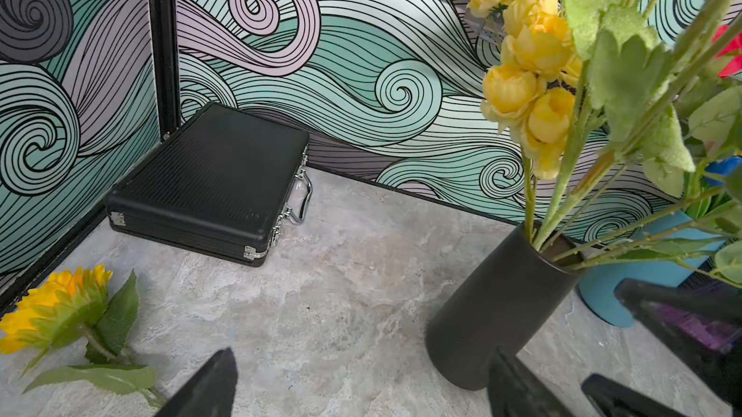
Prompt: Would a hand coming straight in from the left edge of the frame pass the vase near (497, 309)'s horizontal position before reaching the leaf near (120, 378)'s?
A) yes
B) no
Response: B) no

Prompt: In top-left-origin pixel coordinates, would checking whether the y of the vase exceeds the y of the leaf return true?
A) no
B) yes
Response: A) no

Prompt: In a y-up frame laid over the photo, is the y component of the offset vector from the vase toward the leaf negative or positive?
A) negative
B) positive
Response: A) negative

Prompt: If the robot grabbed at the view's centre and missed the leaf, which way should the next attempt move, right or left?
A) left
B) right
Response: A) left

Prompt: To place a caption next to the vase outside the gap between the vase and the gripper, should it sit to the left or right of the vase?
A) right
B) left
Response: A) right

